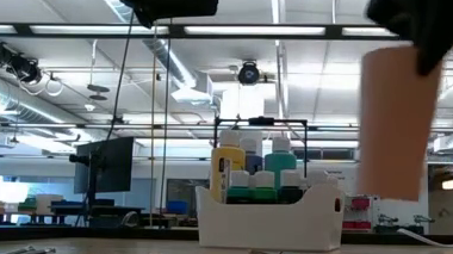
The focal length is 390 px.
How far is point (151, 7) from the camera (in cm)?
45.2
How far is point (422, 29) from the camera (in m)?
0.339
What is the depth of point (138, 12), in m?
0.488
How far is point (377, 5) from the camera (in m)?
0.389
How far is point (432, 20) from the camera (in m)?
0.320
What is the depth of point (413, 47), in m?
0.340
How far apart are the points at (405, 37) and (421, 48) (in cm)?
11.2
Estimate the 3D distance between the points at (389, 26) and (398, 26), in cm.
1.4
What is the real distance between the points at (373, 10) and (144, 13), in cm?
30.4
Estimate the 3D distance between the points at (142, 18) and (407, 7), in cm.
32.0
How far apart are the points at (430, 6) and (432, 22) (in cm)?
1.5
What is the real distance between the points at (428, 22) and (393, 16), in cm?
9.3
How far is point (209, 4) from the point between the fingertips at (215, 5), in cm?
1.9
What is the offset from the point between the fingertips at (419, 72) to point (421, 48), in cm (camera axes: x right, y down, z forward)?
0.0, -1.8, -0.7
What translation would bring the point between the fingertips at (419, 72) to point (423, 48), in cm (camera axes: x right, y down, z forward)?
0.1, -1.7, -1.0
